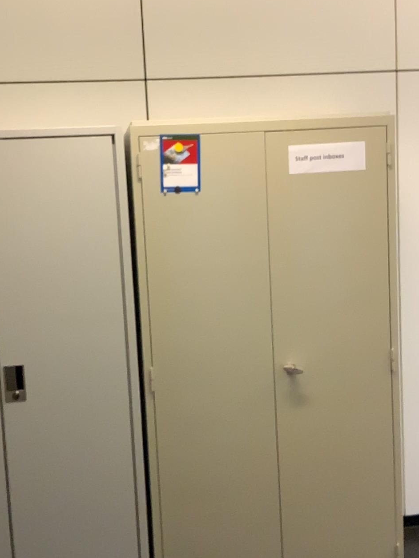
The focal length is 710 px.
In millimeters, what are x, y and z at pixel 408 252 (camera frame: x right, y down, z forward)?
(882, -119, 3208)

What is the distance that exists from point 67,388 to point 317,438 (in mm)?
984

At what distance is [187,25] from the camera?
10.0 feet

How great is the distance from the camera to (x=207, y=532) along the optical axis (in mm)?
2765

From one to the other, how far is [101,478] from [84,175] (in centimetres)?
112

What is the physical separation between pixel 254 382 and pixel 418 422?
1.03 m

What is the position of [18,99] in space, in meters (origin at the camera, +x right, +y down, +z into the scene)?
(-0.80, -0.75, 2.95)

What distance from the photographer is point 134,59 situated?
3.03 m

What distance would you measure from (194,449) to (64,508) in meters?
0.53

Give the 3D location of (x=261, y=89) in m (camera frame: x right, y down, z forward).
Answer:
(0.23, -0.83, 3.14)

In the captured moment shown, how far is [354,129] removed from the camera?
2.69 metres

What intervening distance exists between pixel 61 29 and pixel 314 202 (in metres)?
1.29

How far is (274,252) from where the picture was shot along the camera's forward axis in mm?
2691

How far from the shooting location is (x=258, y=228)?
2.67m

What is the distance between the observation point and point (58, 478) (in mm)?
2617

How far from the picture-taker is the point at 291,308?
8.94 feet

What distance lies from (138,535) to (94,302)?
0.91m

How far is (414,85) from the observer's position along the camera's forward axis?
324cm
